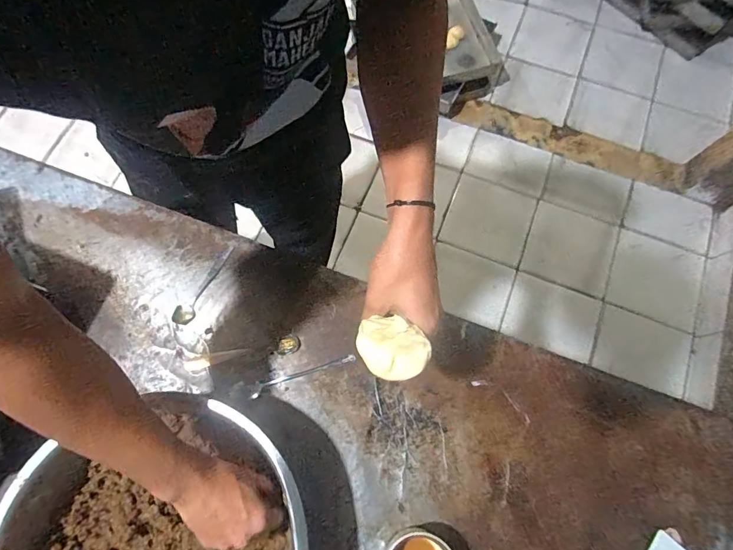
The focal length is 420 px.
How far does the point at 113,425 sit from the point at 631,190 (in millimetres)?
1813

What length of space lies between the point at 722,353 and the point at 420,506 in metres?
1.274

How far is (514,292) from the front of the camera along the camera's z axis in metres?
1.451

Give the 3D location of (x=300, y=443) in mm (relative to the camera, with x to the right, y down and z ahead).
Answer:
(-98, 244, 598)

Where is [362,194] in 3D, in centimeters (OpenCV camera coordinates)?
(-1.9, -29.0, 151.9)

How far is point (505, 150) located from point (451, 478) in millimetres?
1406

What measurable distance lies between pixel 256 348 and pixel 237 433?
12.5 cm

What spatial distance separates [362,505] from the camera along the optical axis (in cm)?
57.5

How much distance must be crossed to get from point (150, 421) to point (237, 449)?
0.598ft

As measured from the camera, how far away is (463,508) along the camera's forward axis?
587mm

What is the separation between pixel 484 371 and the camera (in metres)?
0.644

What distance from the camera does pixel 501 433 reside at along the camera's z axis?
0.614 metres

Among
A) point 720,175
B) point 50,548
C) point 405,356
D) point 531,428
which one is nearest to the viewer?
point 405,356

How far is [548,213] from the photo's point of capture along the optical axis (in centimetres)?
159.5

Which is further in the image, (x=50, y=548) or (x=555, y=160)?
(x=555, y=160)

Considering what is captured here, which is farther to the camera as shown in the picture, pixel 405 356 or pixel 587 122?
pixel 587 122

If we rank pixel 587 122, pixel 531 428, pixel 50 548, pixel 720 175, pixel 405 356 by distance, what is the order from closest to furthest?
pixel 405 356 < pixel 50 548 < pixel 531 428 < pixel 720 175 < pixel 587 122

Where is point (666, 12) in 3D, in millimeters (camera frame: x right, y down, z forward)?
(1253, -1103, 1850)

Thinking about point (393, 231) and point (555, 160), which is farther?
point (555, 160)

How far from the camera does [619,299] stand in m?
1.613

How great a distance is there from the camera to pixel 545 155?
1.649 m

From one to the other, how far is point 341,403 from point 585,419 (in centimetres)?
35.6

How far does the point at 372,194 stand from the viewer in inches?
59.35
